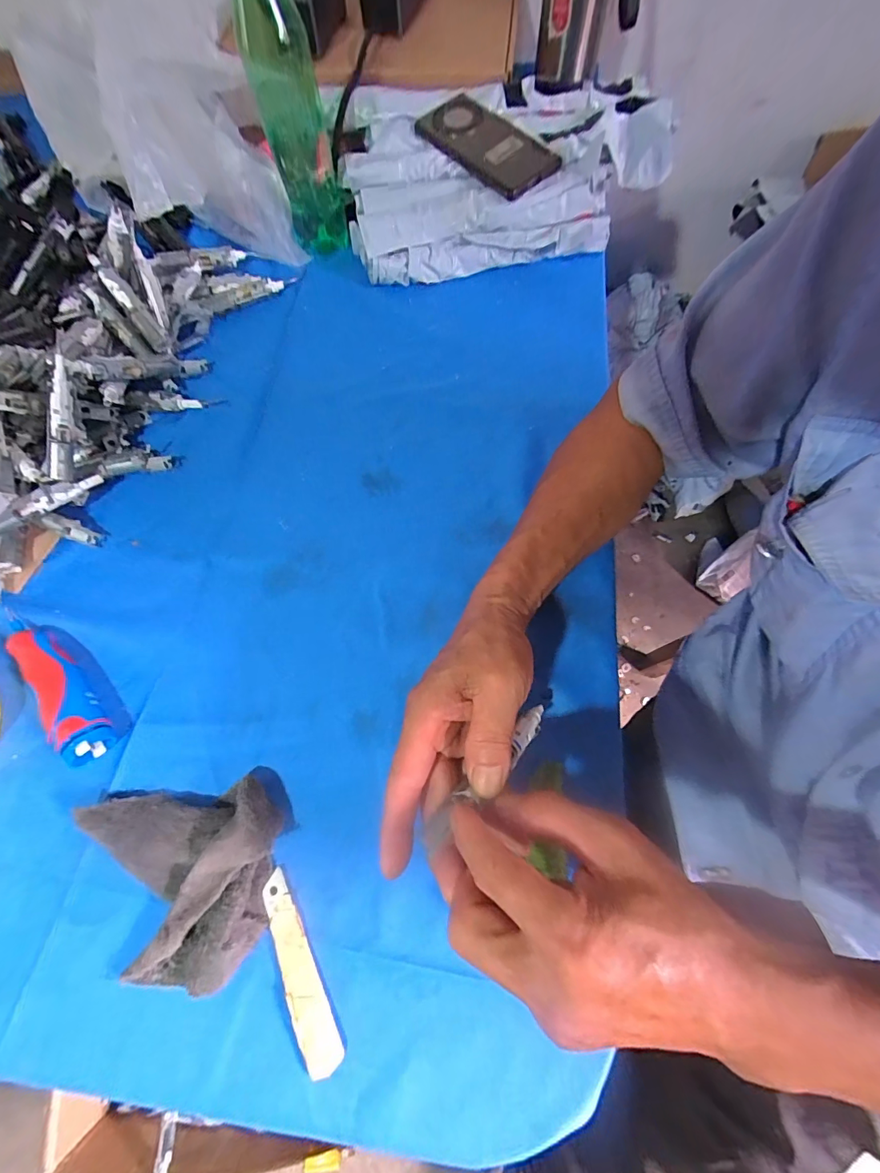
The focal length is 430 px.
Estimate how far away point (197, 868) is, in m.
0.280
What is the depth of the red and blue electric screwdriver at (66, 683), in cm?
34.8
